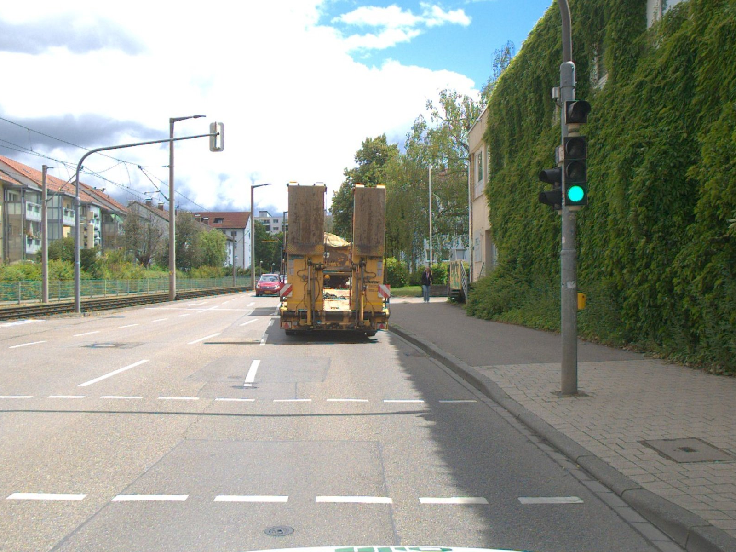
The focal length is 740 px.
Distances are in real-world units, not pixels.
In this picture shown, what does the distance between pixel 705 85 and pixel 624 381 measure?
4.97 metres

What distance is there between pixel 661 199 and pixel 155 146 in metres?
19.2

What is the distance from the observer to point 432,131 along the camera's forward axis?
159 ft

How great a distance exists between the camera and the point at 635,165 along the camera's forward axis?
43.6ft

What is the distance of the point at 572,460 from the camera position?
255 inches

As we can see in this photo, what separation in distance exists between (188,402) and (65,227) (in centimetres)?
6080

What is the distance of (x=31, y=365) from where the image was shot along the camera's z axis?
12646 mm

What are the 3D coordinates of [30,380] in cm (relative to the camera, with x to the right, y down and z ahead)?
(-500, 147, 1092)

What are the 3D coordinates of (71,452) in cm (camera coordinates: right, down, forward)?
(-262, 148, 651)

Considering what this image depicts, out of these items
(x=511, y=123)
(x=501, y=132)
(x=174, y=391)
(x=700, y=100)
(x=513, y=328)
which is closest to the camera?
(x=174, y=391)

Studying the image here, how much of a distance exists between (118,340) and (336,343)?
203 inches

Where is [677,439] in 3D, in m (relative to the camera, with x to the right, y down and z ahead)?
(2.77, 1.39, 6.71)

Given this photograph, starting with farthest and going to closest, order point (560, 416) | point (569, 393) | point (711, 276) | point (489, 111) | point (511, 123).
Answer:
point (489, 111) > point (511, 123) > point (711, 276) > point (569, 393) > point (560, 416)

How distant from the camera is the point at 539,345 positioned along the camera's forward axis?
14.7 metres

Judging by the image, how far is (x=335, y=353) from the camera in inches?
592

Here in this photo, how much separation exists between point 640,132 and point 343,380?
689 cm

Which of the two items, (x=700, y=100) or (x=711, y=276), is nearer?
(x=711, y=276)

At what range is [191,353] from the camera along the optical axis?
48.5ft

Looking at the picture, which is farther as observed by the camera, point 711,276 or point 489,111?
point 489,111

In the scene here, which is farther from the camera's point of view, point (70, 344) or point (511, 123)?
point (511, 123)

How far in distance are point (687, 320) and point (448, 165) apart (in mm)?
38820

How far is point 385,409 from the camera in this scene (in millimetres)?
8835

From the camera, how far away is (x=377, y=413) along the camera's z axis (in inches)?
332
